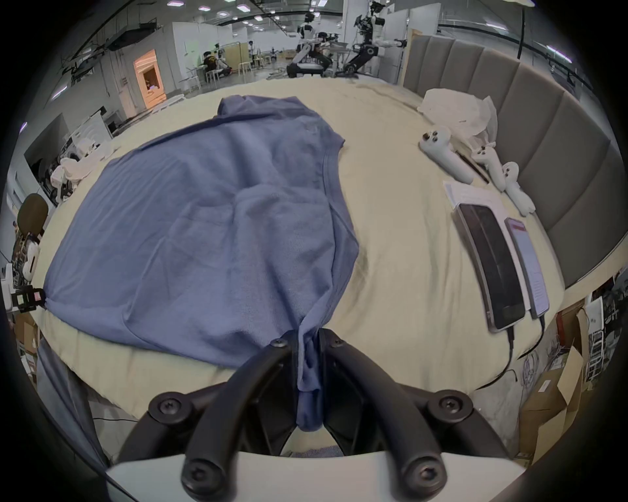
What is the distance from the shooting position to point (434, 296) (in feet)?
0.52

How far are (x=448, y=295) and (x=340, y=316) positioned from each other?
11.9 centimetres

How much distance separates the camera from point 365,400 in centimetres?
5.0

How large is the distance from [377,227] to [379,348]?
120mm

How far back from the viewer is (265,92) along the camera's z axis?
448 millimetres

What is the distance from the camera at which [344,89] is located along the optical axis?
47.0cm

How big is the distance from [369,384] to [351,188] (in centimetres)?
20.3

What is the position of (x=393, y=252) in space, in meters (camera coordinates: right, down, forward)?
(0.080, 0.001, 0.177)

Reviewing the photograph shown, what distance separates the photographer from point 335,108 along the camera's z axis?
0.35 metres

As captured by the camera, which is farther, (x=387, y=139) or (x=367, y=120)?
(x=367, y=120)

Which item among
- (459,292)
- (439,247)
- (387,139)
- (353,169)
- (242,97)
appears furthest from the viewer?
(242,97)

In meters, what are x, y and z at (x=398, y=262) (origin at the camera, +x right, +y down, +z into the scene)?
(0.083, 0.011, 0.172)

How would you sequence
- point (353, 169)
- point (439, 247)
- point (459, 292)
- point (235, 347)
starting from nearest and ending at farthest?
point (235, 347) < point (459, 292) < point (439, 247) < point (353, 169)

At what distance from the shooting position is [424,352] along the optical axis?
0.14 metres

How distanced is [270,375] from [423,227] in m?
0.21

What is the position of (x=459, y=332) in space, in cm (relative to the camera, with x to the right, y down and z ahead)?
(14.8, 8.3, 14.1)

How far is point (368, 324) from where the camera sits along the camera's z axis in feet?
0.48

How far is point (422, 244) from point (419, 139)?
26.5cm

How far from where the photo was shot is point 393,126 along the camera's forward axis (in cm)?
31.3

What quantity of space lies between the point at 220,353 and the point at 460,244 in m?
0.27

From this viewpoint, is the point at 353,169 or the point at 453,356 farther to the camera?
the point at 353,169

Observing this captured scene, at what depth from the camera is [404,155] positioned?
10.16 inches
